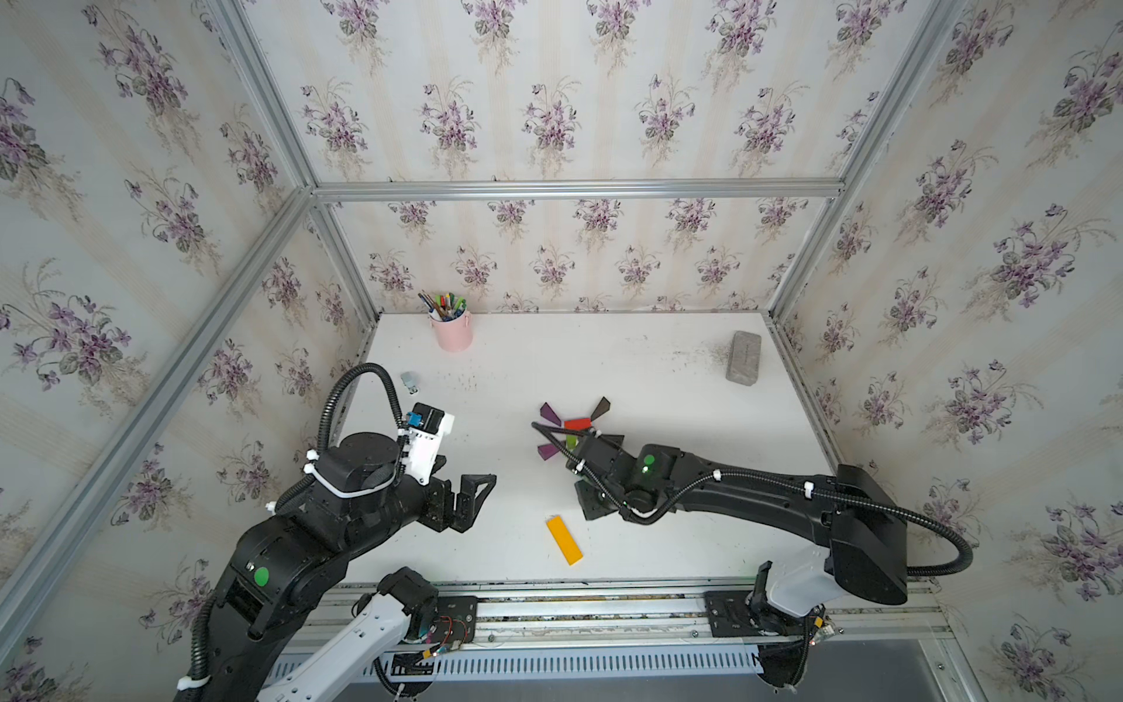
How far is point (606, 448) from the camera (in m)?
0.62
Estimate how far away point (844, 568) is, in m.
0.44
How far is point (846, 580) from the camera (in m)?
0.46
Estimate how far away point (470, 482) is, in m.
0.51
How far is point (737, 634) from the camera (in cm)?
72.6
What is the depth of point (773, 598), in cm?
62.6
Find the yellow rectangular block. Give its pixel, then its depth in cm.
(569, 550), 82.0 cm
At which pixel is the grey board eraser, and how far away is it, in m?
(744, 351), 1.104 m
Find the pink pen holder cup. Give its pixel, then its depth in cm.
(453, 340), 112.9 cm
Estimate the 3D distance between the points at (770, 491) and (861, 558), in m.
0.10
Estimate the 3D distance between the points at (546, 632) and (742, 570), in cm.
37.7
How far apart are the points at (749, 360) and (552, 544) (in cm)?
65.7
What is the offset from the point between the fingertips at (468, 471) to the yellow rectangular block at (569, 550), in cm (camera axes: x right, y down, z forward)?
14.8, 20.8, 20.7
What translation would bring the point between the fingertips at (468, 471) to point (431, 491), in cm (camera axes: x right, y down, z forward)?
-2.0, -0.4, -10.2
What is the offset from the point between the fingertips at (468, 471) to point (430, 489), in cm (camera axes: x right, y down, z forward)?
-2.2, -0.7, -10.2
